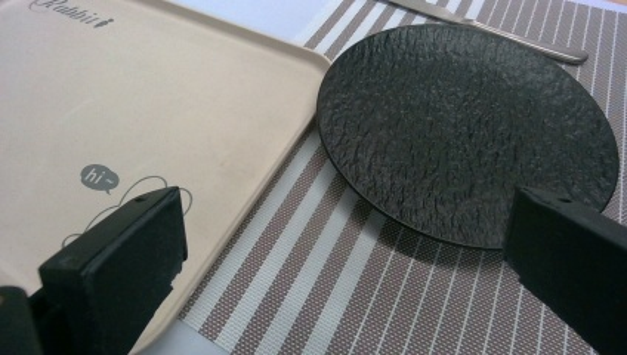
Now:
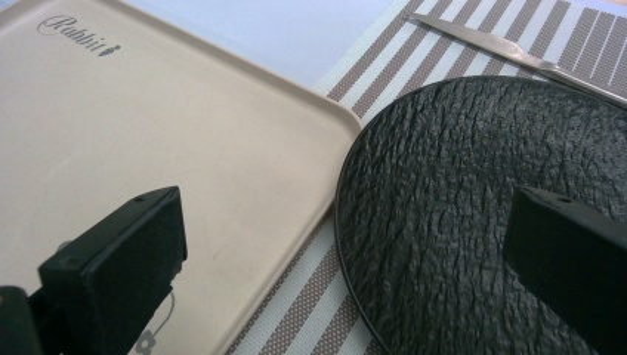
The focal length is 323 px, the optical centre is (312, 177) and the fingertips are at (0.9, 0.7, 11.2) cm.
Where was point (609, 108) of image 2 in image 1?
[509, 43]
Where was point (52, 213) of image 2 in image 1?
[71, 146]
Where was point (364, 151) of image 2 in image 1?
[335, 78]
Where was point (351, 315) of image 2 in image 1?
[337, 194]
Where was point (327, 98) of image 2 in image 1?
[303, 47]
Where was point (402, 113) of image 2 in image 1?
[362, 52]
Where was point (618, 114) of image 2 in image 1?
[515, 46]
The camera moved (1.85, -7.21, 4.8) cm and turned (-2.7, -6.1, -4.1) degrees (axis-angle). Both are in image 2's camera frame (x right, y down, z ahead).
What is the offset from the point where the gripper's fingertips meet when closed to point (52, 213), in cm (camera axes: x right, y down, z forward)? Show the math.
Match in image 1: (71, 146)
Lens distortion: small
Without the rotation = (71, 146) rotated by (2.7, 6.1, 4.1) degrees = (123, 118)
Shift in y = 118 - 213 = -95 px
Pixels from centre = 118 - 177 = -59 px
Depth = (focal length × move down - pixels from centre × move ahead) / shift = (323 × (-7.21) - (-59) × 4.8) / (-95) = (-2328.83 - (-283.2)) / (-95) = -2045.63 / (-95) = 21.5 cm
Right of the camera ≈ -17.5 cm
Down from the camera ≈ 2.5 cm
Offset = (right, down, depth) - fingertips = (-17.5, 2.5, 21.5) - (0.9, 0.7, 11.2) = (-18.4, 1.8, 10.3) cm
Is that point where the fingertips would close? no
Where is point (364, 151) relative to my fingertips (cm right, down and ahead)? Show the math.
Match in image 1: (335, 78)
Lens distortion: small
Without the rotation = (335, 78) rotated by (2.7, 6.1, 4.1) degrees = (378, 63)
Shift in y = 63 - 151 = -88 px
Pixels from centre = 63 - 177 = -114 px
Depth = (focal length × move down - pixels from centre × move ahead) / shift = (323 × (-7.21) - (-114) × 4.8) / (-88) = (-2328.83 - (-547.2)) / (-88) = -1781.63 / (-88) = 20.2 cm
Right of the camera = (x - centre x) × depth / focal length = (364 - 312) × 20.2 / 323 = 3.3 cm
Down from the camera = (y - centre y) × depth / focal length = (151 - 177) × 20.2 / 323 = -1.6 cm
Offset = (right, down, depth) - fingertips = (3.3, -1.6, 20.2) - (0.9, 0.7, 11.2) = (2.4, -2.3, 9.0) cm
Is that point where the fingertips would close? no
